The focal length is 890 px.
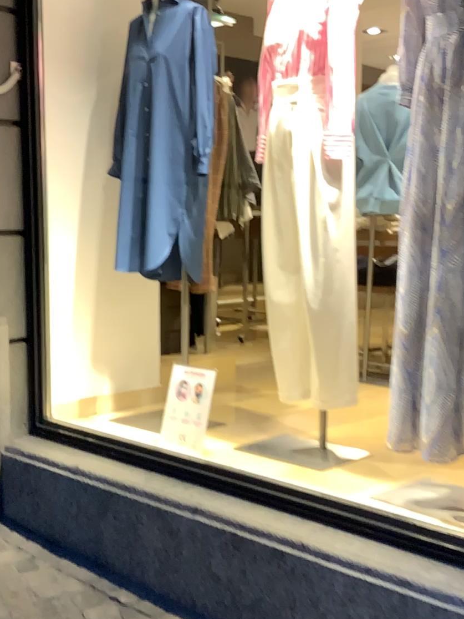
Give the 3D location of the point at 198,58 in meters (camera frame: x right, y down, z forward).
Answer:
(-0.12, -0.92, 3.25)

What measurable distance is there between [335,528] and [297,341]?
0.82 meters

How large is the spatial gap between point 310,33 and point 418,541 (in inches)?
63.3

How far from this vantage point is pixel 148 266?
339cm

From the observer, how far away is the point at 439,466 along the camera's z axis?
2.83 metres

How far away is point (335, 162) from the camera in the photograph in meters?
2.84

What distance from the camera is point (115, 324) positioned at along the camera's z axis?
12.4ft

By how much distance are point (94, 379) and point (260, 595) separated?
1549mm

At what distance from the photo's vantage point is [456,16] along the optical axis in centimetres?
235

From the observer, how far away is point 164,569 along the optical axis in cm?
273

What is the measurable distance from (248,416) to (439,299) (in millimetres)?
1343

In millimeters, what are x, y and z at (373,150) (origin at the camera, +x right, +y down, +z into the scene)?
(706, -798, 4443)

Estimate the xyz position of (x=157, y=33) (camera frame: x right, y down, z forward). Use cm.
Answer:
(-28, -104, 334)

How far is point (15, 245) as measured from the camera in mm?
3321

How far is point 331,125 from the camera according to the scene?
9.29 feet

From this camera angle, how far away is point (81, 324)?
3673 millimetres
